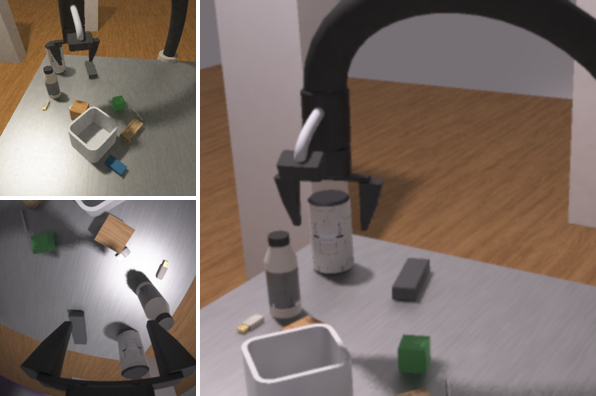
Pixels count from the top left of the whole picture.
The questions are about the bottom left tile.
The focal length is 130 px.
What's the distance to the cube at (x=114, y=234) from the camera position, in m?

0.183

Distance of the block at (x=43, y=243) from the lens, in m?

0.206

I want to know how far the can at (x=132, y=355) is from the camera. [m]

0.267

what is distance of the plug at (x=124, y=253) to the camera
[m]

0.234

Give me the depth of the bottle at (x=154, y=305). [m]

0.199

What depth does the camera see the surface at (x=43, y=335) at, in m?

0.375

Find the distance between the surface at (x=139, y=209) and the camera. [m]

0.196

